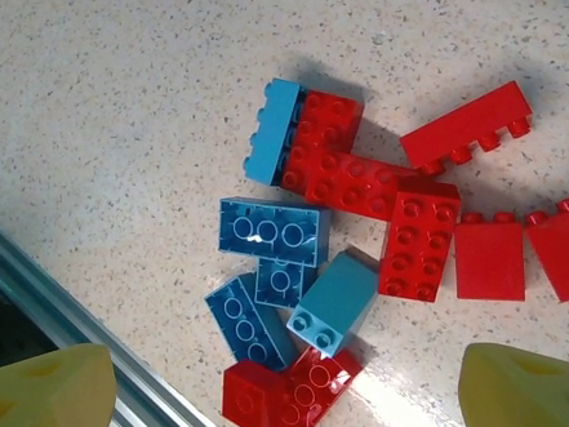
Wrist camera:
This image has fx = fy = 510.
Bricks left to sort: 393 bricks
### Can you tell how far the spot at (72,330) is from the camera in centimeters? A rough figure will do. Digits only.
42

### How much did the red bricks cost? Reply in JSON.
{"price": null, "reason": "can't tell from the photo"}

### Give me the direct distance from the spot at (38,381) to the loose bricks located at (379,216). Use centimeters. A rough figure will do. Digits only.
23

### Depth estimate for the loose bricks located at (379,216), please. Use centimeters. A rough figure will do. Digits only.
28

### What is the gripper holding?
The gripper isn't holding anything.

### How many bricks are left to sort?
393 bricks

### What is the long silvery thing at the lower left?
It looks like a metal rail or edge along the side of the surface.

